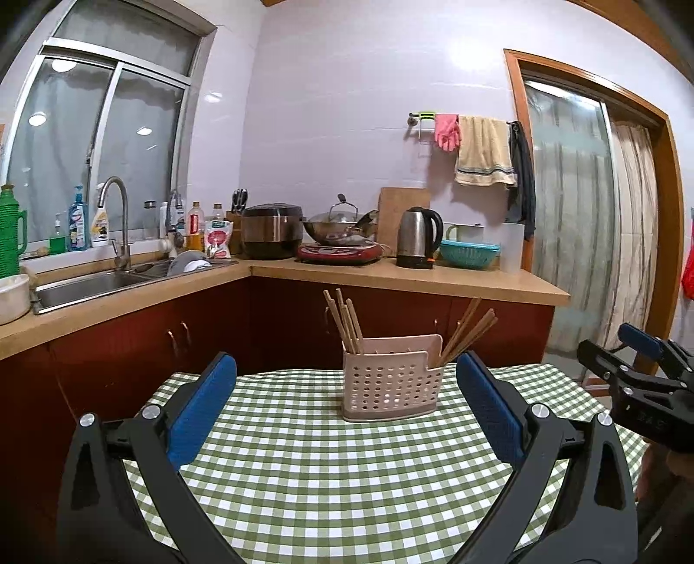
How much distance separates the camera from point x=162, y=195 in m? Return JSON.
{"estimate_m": 1.22}
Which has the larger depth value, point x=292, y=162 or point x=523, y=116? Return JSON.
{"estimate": "point x=292, y=162"}
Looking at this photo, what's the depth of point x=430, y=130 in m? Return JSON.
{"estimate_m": 1.17}
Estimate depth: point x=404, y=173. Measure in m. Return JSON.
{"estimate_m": 1.28}
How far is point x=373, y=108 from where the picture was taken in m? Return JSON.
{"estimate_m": 1.25}
